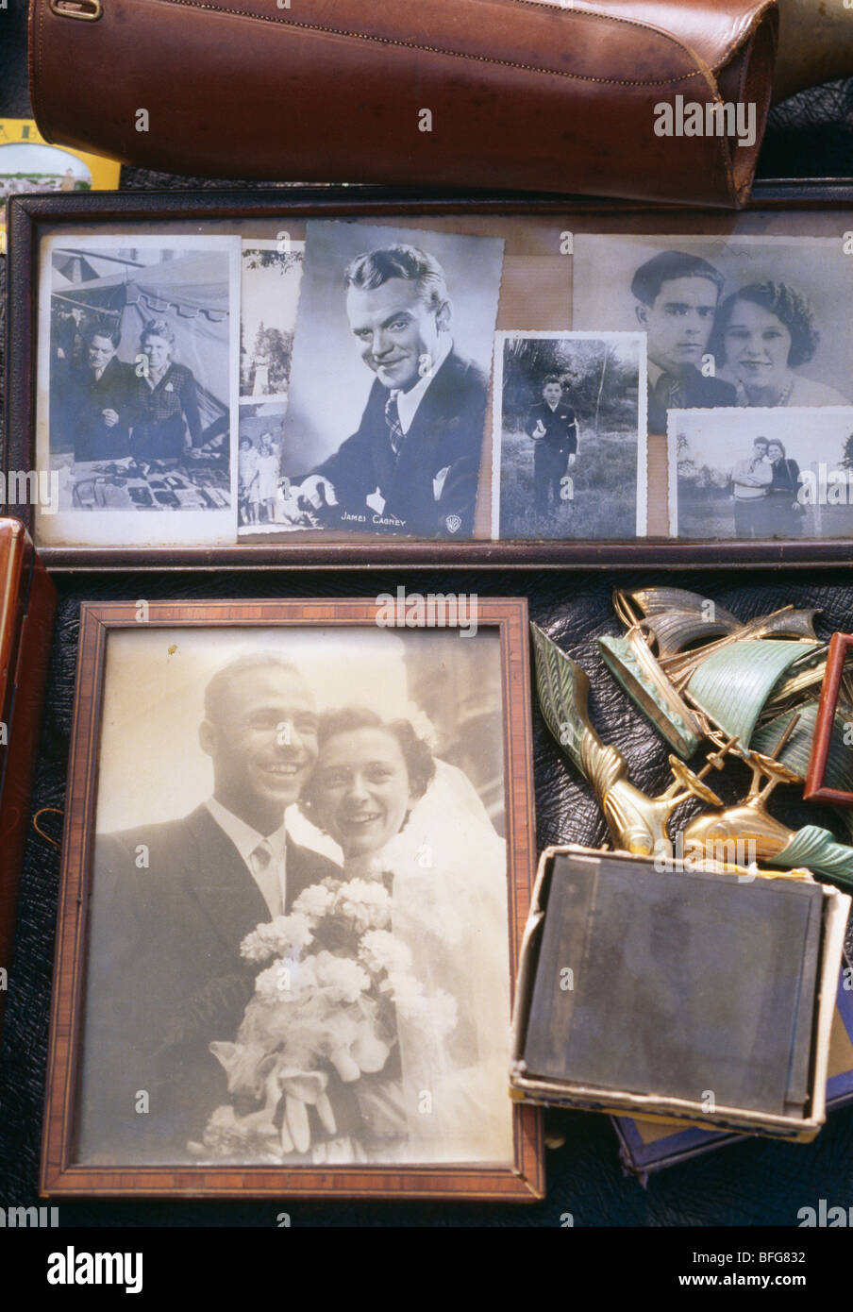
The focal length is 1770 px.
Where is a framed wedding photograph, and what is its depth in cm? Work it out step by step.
Pixel: (292, 903)
Edge pixels: (267, 1191), (325, 604)
Span in pixels = √((325 − 267)² + (1191 − 604)²) = 590 px
True span ≈ 26.2 cm
Distance = focal length × true span / span in pixels = 1770 × 26.2 / 590 = 78.6 cm
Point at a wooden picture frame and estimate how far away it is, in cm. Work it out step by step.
Pixel: (88, 885)
Edge pixels: (235, 1195), (298, 602)
Span in pixels = √((298 − 235)² + (1195 − 602)²) = 596 px
True span ≈ 26.5 cm
Distance = focal length × true span / span in pixels = 1770 × 26.5 / 596 = 78.7 cm
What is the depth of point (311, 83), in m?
0.806
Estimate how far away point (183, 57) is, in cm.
80.2
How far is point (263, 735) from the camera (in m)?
0.806
